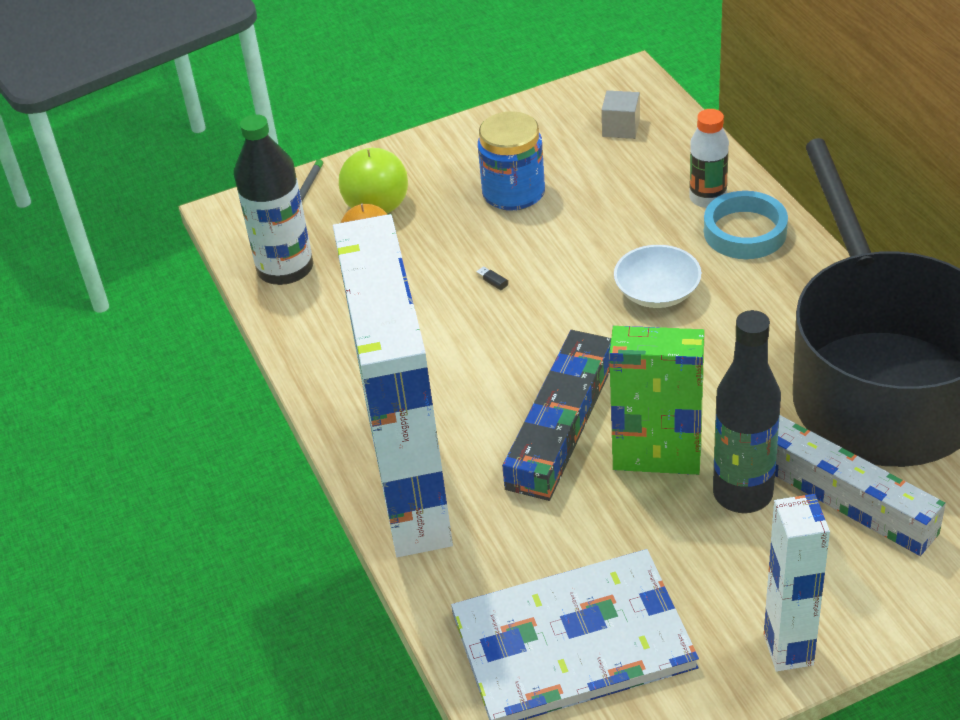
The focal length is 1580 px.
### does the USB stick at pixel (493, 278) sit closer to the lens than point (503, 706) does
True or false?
false

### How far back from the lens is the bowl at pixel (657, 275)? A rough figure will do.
The camera's distance to the bowl at pixel (657, 275) comes out to 1.8 metres.

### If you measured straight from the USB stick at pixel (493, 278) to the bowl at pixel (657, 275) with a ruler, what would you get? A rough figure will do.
Taking depth into account, the USB stick at pixel (493, 278) and the bowl at pixel (657, 275) are 0.2 metres apart.

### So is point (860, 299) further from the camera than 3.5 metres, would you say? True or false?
false

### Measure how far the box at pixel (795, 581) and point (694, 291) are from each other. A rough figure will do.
The distance of the box at pixel (795, 581) from point (694, 291) is about 0.5 metres.

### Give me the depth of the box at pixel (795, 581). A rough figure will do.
Looking through the camera, the box at pixel (795, 581) is about 1.3 metres away.

